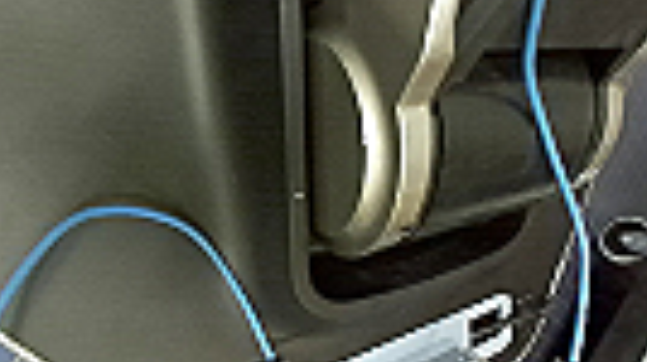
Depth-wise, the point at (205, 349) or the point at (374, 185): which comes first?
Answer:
The point at (374, 185).
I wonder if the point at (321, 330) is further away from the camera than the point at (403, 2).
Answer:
Yes.
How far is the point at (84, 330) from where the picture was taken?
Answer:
Around 20.2 cm.
